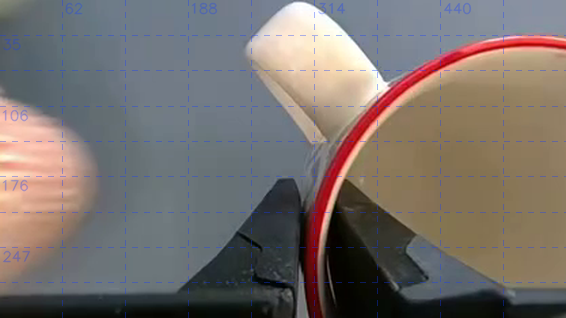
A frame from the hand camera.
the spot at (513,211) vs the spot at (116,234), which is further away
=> The spot at (116,234).
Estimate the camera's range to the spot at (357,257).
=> 2.9 inches.
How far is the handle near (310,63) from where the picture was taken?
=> 4.0 inches.
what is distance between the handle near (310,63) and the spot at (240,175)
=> 5.7 inches.
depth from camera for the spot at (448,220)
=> 5.0 inches.
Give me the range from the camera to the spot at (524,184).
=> 4.7 inches.
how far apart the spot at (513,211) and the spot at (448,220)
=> 0.7 inches.
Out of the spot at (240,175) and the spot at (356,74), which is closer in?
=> The spot at (356,74).
